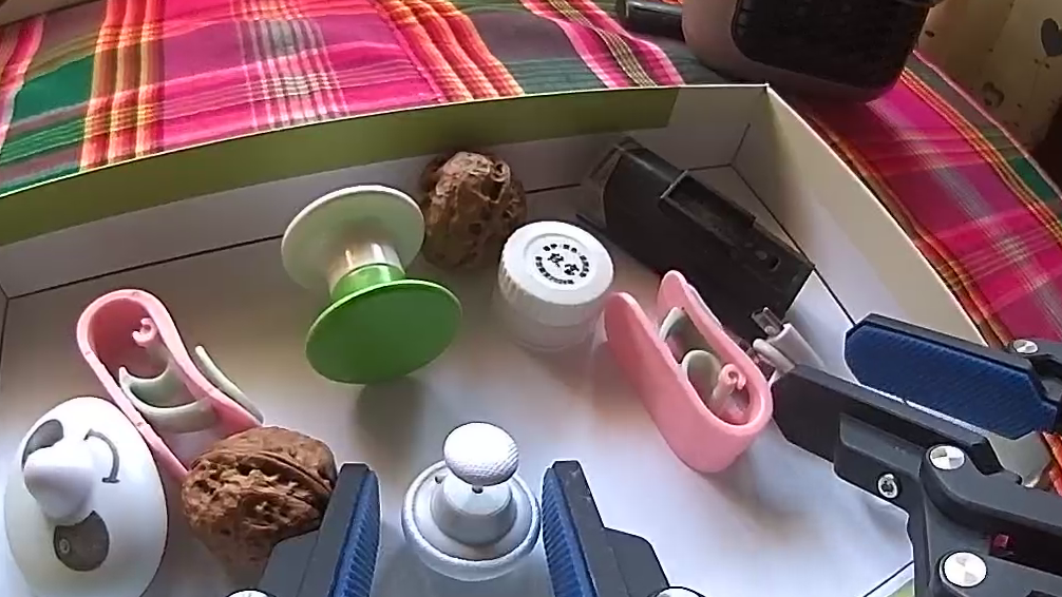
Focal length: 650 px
Is the measured width of the white cap near (553, 272) above 4 cm?
no
For the white cap near (553, 272) to reach the white round holder near (471, 515), which vertical direction in the image does it need to move?
down
